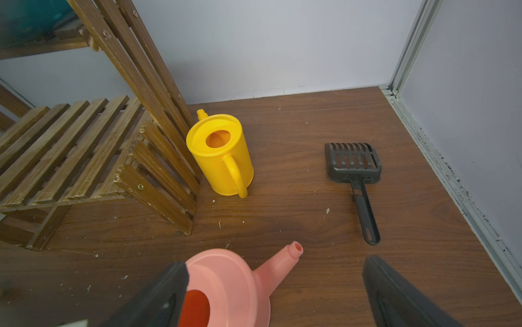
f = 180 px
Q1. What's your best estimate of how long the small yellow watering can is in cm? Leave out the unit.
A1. 14.6

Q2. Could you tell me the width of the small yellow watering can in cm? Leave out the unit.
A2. 8.7

